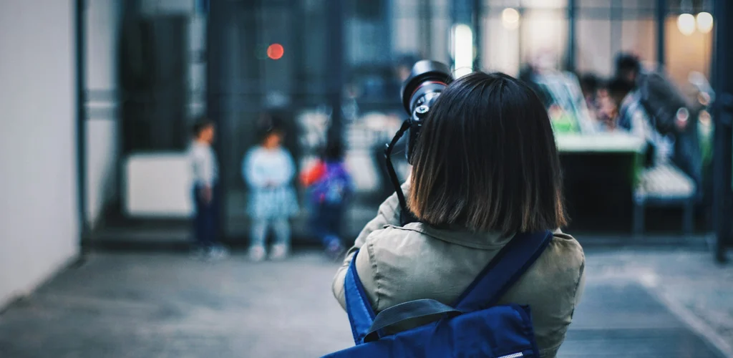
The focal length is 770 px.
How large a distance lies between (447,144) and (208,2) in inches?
254

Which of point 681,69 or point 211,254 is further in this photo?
point 681,69

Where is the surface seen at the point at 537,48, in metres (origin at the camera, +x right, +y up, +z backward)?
(2.16, 1.66, -9.77)

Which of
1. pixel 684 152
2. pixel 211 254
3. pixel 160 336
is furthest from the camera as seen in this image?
pixel 684 152

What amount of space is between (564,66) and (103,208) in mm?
5683

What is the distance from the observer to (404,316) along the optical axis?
66.0 inches

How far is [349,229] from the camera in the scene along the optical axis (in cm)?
802

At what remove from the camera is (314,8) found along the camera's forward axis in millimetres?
7762

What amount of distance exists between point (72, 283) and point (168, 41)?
9.46 feet

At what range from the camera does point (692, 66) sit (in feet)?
33.7

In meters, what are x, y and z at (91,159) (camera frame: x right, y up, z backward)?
(-2.85, 0.20, -7.98)

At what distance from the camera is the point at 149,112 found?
26.7 ft

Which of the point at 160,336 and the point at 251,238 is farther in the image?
the point at 251,238

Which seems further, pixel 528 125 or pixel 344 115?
pixel 344 115

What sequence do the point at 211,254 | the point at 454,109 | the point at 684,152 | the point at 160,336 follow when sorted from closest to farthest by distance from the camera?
the point at 454,109 → the point at 160,336 → the point at 211,254 → the point at 684,152

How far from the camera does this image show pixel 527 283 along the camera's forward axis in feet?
5.74

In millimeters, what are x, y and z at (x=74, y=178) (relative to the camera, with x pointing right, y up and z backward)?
(-2834, 3, -7473)

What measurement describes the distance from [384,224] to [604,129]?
7364 millimetres

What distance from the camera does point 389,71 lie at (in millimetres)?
8164

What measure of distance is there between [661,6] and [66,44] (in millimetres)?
6952

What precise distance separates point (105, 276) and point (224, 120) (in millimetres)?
1921

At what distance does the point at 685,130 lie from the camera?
348 inches

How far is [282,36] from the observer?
781cm
